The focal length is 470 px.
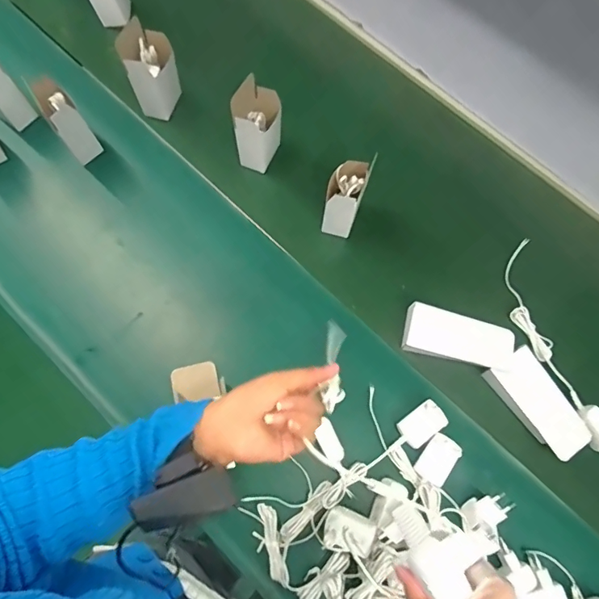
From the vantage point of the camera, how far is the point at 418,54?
113.5 centimetres

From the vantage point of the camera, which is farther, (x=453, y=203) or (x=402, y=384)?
(x=453, y=203)

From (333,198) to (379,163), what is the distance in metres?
0.209

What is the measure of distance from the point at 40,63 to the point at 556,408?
110.6 cm

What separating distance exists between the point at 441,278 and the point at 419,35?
0.654m

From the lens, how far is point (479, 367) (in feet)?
2.177

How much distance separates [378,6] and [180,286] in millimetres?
825

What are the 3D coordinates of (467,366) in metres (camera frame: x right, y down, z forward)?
(0.241, 0.096, 0.671)

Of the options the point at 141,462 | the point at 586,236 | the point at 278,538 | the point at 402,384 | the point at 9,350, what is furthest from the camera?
the point at 9,350

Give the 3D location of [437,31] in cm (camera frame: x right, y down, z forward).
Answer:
(32.4, -63.1, 109.8)

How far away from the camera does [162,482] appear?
13.01 inches

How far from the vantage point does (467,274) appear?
2.670 ft

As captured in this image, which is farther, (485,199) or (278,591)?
(485,199)

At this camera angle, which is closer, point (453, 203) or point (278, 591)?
point (278, 591)

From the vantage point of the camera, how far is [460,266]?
81.6 cm

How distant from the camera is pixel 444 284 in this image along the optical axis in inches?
32.52

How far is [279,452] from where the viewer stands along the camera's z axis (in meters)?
0.394

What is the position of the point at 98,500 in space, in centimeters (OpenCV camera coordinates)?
(-15.1, 15.2, 35.1)

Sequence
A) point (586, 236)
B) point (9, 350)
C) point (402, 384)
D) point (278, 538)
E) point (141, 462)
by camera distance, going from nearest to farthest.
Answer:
point (141, 462) < point (278, 538) < point (402, 384) < point (586, 236) < point (9, 350)

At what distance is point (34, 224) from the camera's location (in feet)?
2.985

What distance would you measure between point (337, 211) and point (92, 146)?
1.316ft

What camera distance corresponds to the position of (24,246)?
93.2 centimetres

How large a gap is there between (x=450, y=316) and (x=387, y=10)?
2.667 ft
